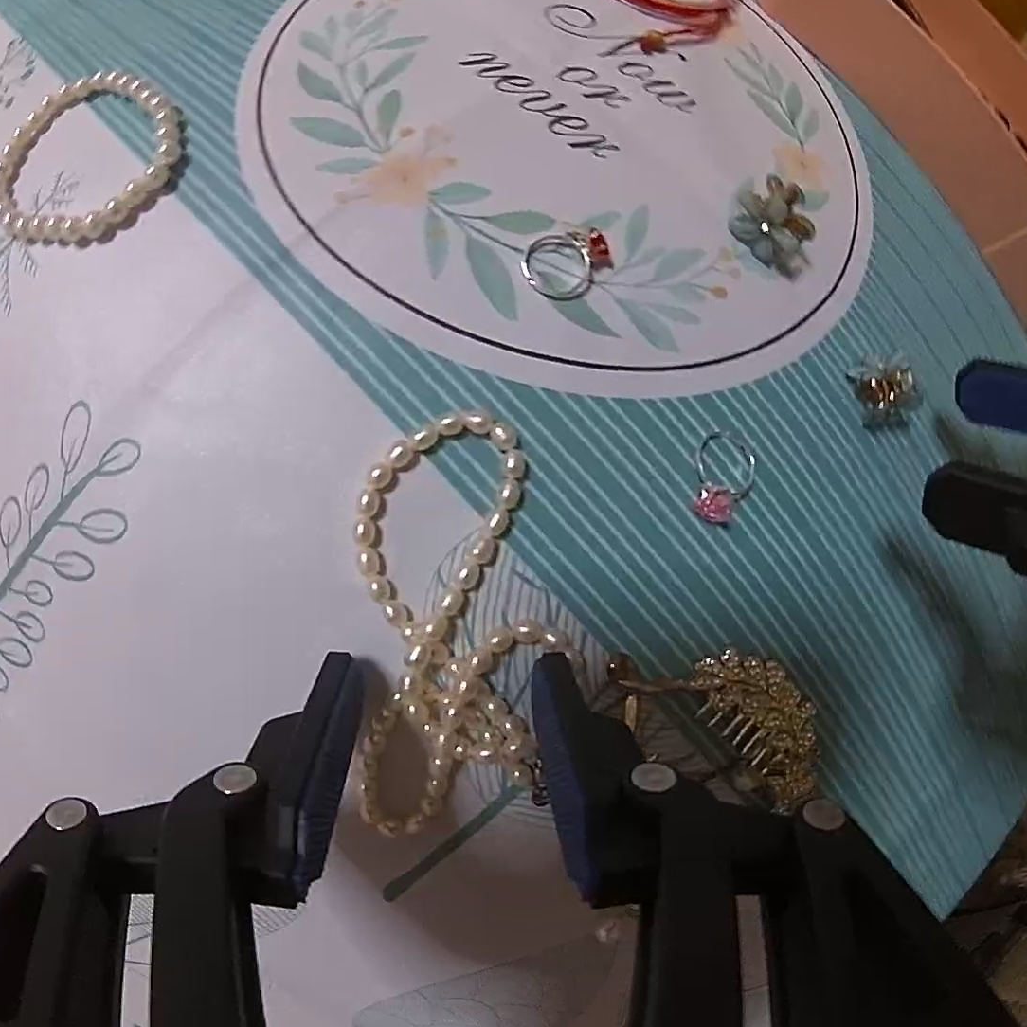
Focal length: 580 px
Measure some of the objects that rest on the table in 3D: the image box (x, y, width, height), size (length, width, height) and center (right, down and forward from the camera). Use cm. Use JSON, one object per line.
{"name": "flower hair claw clip", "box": [729, 174, 88, 104], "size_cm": [2.5, 2.1, 1.5], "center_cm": [7.5, -7.7, 13.5]}

